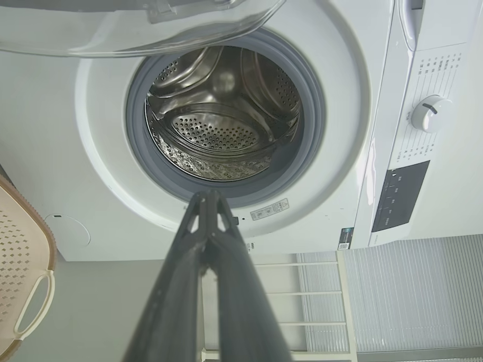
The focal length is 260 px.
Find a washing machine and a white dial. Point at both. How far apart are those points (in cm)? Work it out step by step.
Washing machine: pixel (274, 103), depth ≈ 77.4 cm
White dial: pixel (434, 111), depth ≈ 40.3 cm
Gap across the image ≈ 20.8 cm
Depth gap = 77.4 − 40.3 = 37.1 cm
Straight-line distance = √(gap across the image² + depth gap²) = √(20.8² + 37.1²) = 42.5 cm
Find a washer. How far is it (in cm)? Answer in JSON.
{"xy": [56, 107], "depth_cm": 43.8}
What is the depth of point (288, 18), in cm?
36.4
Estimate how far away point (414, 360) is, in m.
1.833
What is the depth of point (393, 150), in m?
0.452
